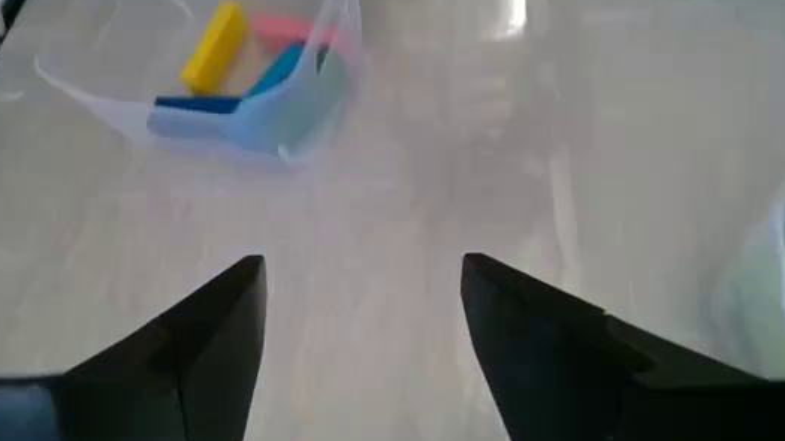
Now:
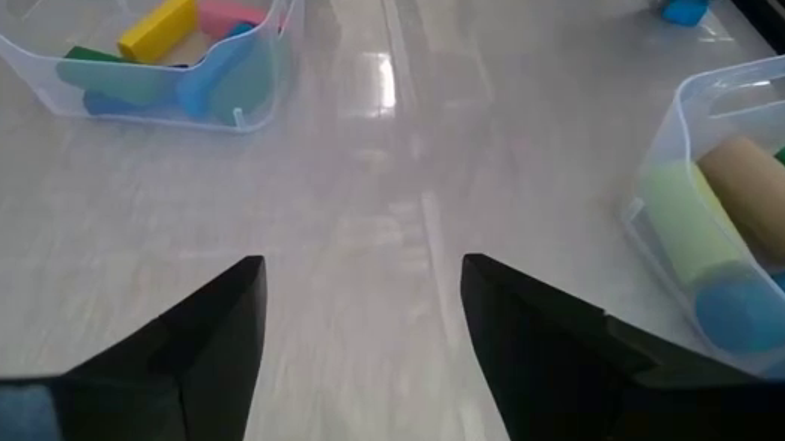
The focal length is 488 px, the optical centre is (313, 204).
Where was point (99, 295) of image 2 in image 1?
hidden
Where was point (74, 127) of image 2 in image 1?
[144, 153]
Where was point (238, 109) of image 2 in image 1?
[283, 148]
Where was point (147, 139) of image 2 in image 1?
[206, 168]
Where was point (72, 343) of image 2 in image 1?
hidden
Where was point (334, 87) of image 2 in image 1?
[389, 107]
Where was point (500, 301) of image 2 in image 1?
on the gripper
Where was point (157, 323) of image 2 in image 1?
on the gripper
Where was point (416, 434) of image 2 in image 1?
out of view
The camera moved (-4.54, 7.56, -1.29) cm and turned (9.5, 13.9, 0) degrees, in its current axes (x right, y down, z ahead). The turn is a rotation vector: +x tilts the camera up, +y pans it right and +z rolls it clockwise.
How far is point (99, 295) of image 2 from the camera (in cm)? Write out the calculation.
In image 1: hidden, so can't triangulate
Depth: about 26.9 cm
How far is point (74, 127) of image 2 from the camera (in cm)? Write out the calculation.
In image 1: (144, 153)
Lens distortion: small
With the camera's turn undone = (144, 153) rotated by (-9.5, -13.9, 0) degrees = (-3, 233)
Shift in y = 233 - 127 = 106 px
Pixels from centre = 233 - 204 = 29 px
Depth = (focal length * move down - pixels from centre * move ahead) / shift = (488 * 7.56 - 29 * (-1.29)) / 106 = (3689.28 - (-37.41)) / 106 = 3726.69 / 106 = 35.2 cm
